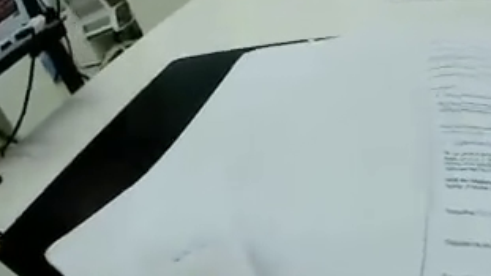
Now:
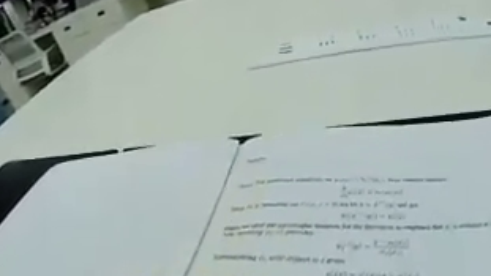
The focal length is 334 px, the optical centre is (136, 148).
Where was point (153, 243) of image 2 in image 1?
[384, 75]
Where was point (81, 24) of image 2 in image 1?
out of view
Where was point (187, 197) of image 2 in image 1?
[390, 56]
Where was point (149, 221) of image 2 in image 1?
[372, 67]
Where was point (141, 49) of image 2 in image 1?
out of view
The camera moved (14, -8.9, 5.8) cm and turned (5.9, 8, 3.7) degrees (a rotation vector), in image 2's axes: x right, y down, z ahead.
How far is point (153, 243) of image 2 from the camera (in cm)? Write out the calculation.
Same point in image 1: (384, 75)
Lens distortion: too large to triangulate
Depth ≈ 15.9 cm
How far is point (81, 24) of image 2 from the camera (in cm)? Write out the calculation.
Same point in image 1: out of view, so can't triangulate
Depth ≈ 250.7 cm
